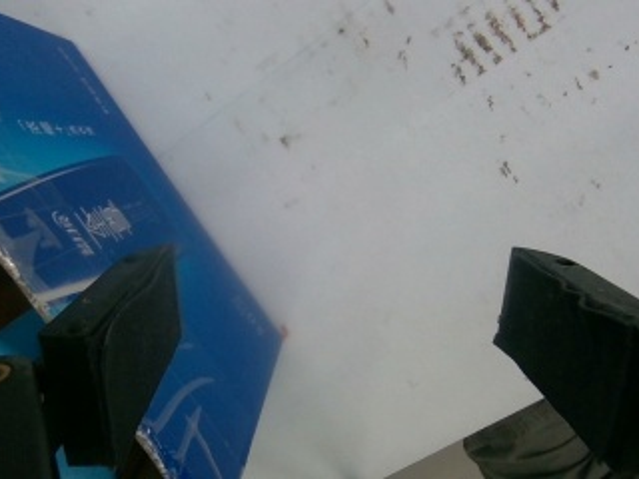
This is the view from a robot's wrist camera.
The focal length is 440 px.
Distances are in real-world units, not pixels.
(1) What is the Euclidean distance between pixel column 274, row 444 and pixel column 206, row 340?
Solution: 16.2 cm
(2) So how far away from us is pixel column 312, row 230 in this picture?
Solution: I'd say 29.8 cm.
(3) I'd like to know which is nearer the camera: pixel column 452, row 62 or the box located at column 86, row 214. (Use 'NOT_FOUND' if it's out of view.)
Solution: The closer one is the box located at column 86, row 214.
